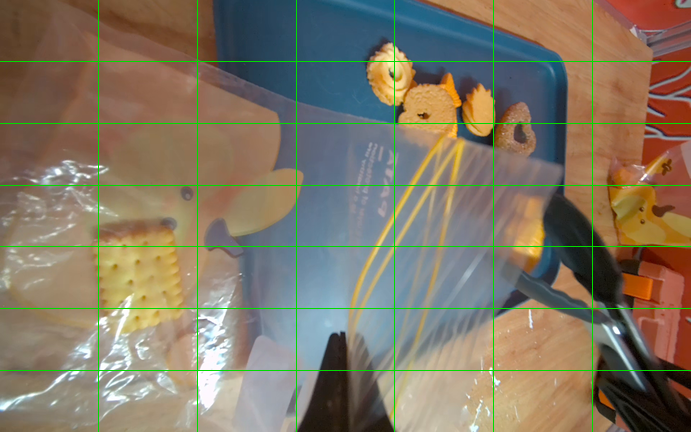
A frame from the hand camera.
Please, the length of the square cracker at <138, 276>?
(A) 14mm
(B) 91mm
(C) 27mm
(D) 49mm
D
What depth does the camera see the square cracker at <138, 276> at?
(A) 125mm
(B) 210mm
A
